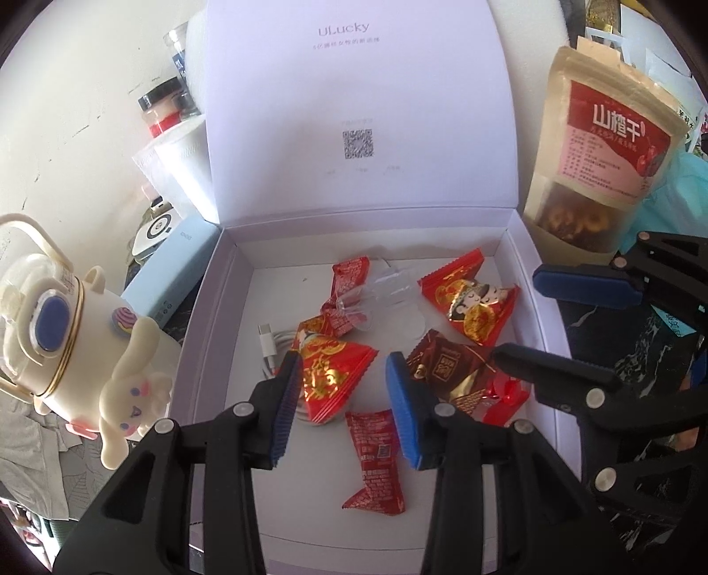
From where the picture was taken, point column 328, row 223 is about 188 mm away.
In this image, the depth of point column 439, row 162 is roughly 157 mm.
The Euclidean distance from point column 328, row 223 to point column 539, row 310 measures 153 mm.
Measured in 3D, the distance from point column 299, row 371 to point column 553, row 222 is 187 mm.
